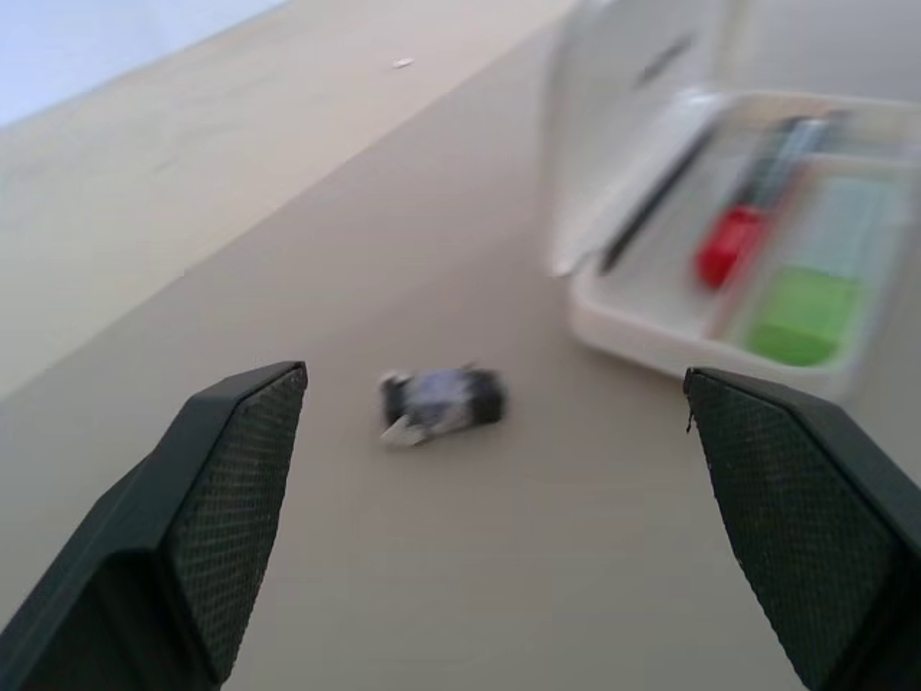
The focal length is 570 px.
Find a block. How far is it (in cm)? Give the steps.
Location: (445, 400)
Opposite edges: (381, 411), (506, 401)
Size in the image = sqrt((506 - 381)^2 + (411 - 401)^2) = 125 px
True size ≈ 4.1 cm
Distance = focal length * true size / size in the image = 570 * 4.1 / 125 = 18.7 cm
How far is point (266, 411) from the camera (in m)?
0.08
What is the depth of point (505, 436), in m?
0.18
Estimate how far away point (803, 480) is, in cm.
6.9
